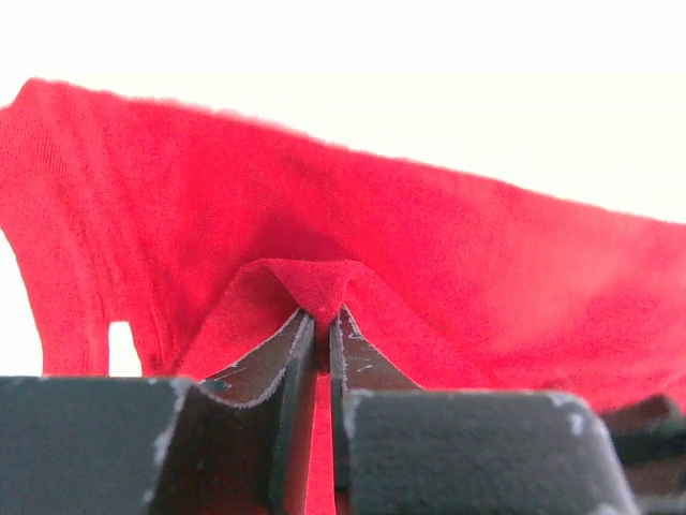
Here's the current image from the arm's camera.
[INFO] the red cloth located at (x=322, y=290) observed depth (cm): 15.3
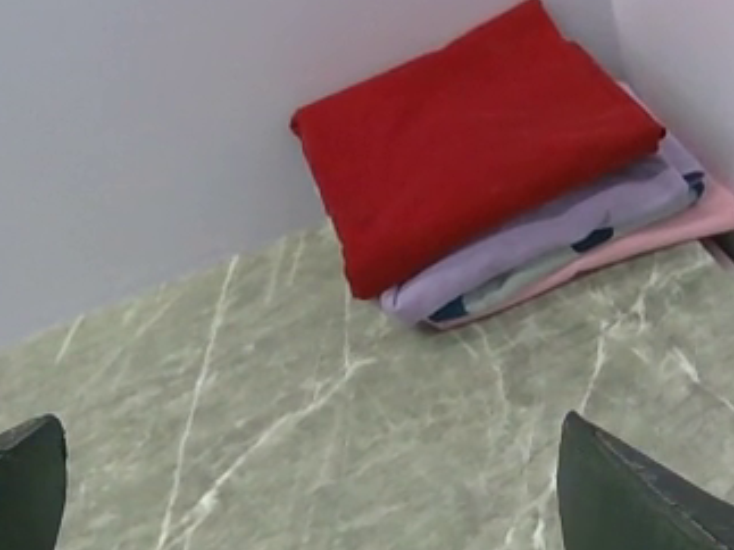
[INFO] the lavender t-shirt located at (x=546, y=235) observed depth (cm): 59.2
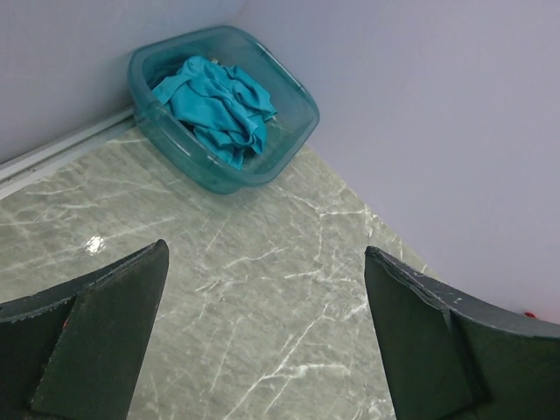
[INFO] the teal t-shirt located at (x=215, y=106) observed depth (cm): 55.5
